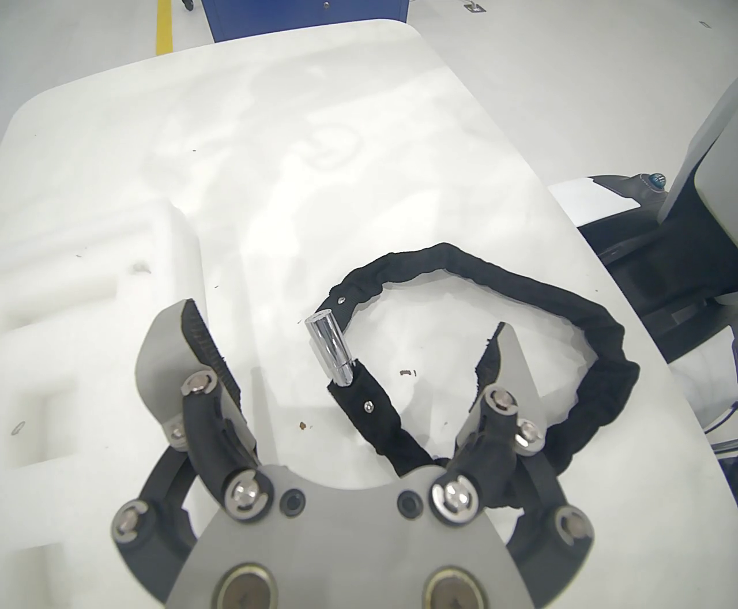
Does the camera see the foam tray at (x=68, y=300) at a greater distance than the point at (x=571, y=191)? no
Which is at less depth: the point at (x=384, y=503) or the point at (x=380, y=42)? The closer one is the point at (x=384, y=503).
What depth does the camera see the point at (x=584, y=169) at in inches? Maybe 45.5 in.
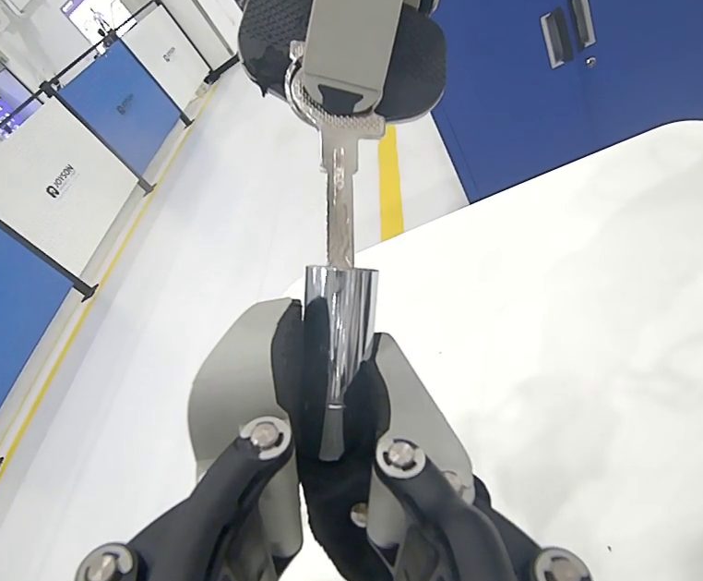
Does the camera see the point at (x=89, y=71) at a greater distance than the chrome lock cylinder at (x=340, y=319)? yes
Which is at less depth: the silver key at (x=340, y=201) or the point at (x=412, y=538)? The closer one is the point at (x=412, y=538).
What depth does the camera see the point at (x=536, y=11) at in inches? Maybe 36.9 in.
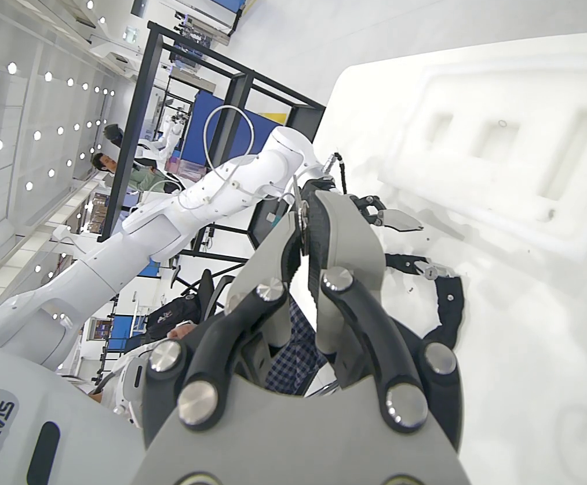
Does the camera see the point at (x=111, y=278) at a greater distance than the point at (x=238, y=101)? no
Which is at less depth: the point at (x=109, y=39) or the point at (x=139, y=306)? The closer one is the point at (x=139, y=306).
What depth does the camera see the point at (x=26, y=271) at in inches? Maybe 197.1 in.
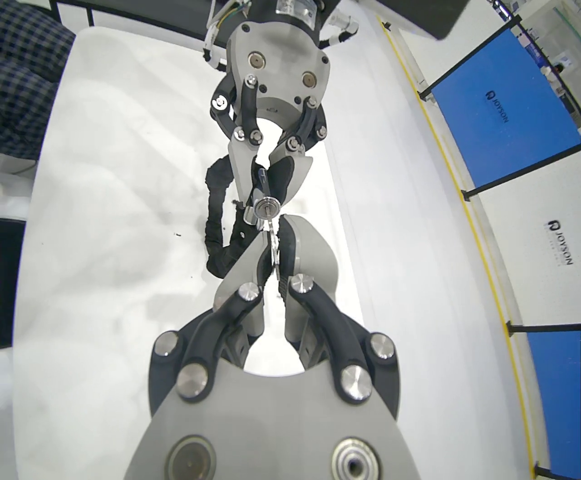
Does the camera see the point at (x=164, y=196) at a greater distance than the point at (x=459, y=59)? no
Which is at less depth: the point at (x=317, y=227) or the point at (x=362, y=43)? The closer one is the point at (x=317, y=227).
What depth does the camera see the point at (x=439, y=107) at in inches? Maybe 95.7 in.
